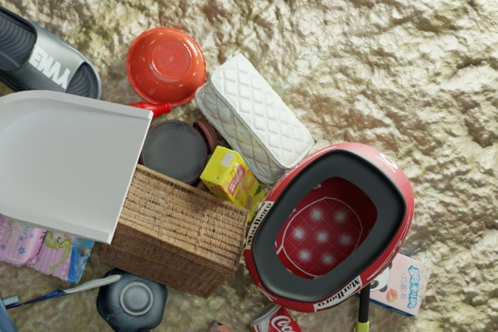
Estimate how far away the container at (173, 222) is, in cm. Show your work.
Edge pixels: (120, 212), (240, 261)
Actual size: about 18.8 cm
Size in the image = sqrt((240 - 120)^2 + (261 - 212)^2) = 130 px
Focal length: about 720 px
Depth = focal length * actual size / size in the image = 720 * 18.8 / 130 = 104.1 cm
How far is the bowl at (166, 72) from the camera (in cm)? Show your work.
Edge pixels: (126, 67), (206, 67)
Actual size: about 12.5 cm
Size in the image = 206 - 126 = 80 px
Depth = focal length * actual size / size in the image = 720 * 12.5 / 80 = 112.5 cm
